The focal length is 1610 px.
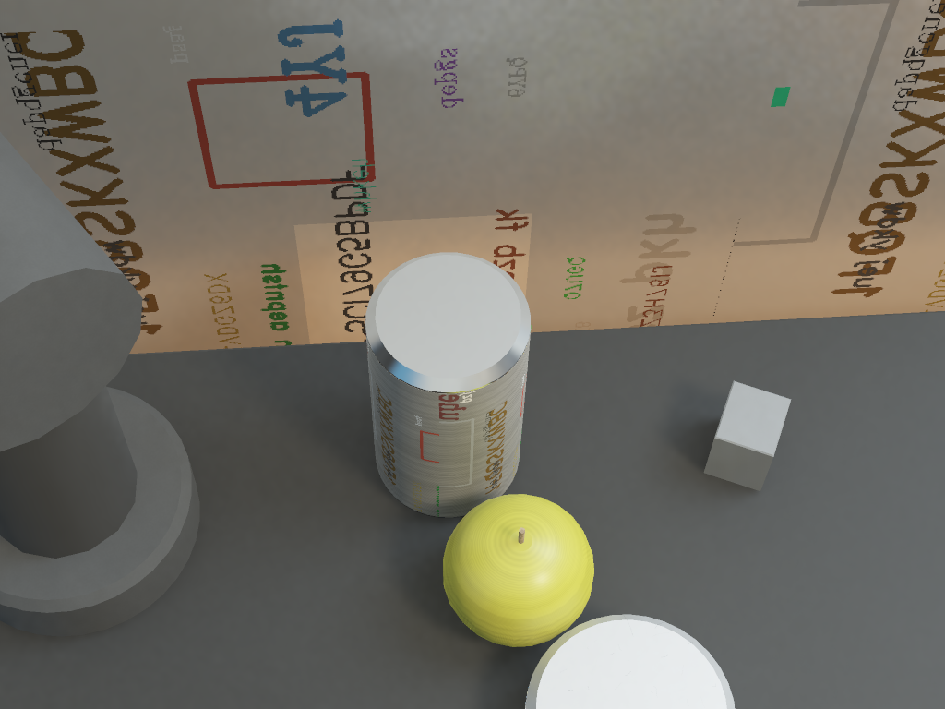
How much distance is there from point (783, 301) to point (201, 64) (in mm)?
347

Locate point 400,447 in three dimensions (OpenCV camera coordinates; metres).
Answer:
(-0.031, 0.039, 0.680)

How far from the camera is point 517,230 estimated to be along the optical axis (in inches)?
30.74

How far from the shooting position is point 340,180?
29.01 inches

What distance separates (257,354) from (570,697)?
233 millimetres

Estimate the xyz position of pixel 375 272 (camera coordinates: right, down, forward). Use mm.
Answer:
(-48, -41, 803)

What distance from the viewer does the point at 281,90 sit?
68.1 cm

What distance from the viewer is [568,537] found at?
666mm

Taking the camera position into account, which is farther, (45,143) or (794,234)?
(794,234)

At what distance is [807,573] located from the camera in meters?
0.72

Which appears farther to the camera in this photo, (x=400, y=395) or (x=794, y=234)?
(x=794, y=234)

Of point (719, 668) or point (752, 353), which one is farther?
point (752, 353)

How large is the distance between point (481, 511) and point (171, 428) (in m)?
0.15

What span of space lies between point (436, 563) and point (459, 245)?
16.3 centimetres

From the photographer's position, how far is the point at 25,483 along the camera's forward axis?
0.62 m

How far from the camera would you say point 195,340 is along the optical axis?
84.5 cm

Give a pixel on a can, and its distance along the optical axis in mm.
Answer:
(448,381), 626 mm

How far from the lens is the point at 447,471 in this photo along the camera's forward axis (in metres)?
0.68
